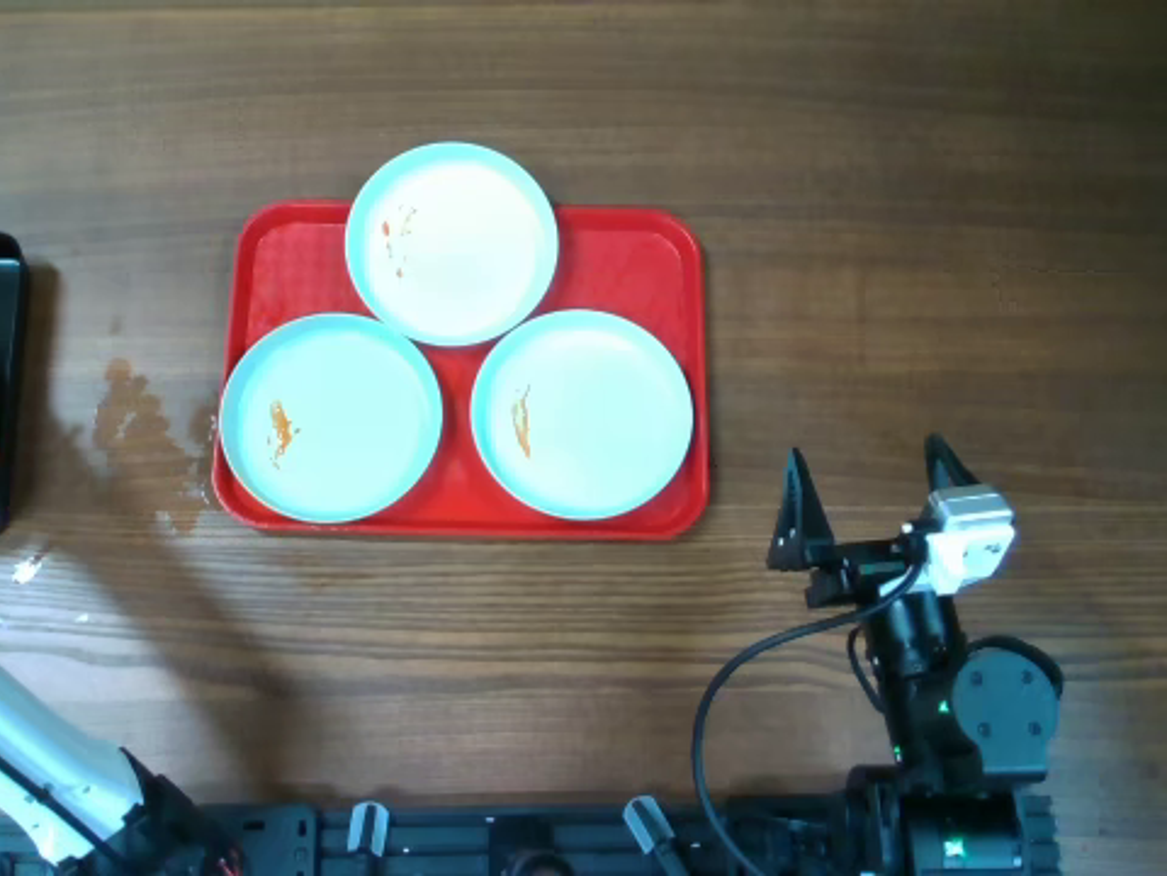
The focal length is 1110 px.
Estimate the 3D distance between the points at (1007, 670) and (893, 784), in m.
0.10
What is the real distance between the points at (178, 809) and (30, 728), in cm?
13.2
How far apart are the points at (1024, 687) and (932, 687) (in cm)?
4.8
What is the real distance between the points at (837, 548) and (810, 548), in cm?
1.7
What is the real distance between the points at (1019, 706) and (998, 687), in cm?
1.4
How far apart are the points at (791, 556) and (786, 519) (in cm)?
4.1
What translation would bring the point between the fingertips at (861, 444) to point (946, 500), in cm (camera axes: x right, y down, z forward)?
5.9, 3.8, 0.4
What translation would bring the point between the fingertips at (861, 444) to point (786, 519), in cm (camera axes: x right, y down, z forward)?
-5.3, 5.0, -0.9
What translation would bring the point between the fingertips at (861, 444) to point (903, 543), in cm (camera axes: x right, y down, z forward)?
0.5, 6.1, -6.0
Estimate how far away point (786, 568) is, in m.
0.71
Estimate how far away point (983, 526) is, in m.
0.70
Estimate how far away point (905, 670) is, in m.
0.67
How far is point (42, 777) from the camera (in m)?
0.62
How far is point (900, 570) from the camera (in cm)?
67.8
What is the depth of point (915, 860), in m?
0.63
